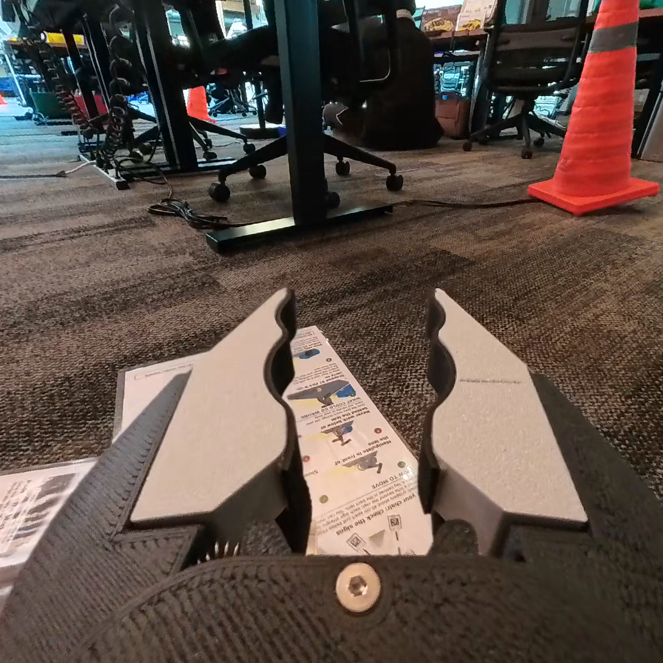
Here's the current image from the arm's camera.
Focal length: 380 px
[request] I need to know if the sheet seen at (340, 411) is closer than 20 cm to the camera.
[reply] no
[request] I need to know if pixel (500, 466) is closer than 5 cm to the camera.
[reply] no
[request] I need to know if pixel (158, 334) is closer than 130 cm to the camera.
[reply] yes
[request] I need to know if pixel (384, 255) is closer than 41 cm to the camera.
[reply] no
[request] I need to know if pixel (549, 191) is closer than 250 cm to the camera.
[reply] yes
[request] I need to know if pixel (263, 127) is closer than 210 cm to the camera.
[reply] no
